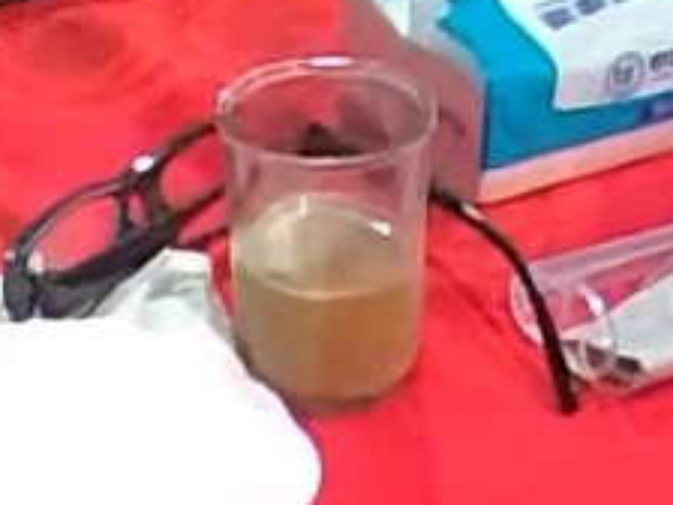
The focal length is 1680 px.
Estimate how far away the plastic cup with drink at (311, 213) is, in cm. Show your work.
Opposite edges: (320, 56), (348, 408)
Actual span ≈ 9.1 cm
Apparent span = √((348 − 320)² + (408 − 56)²) = 353 px
Depth = focal length × actual span / apparent span = 1680 × 9.1 / 353 = 43.3 cm
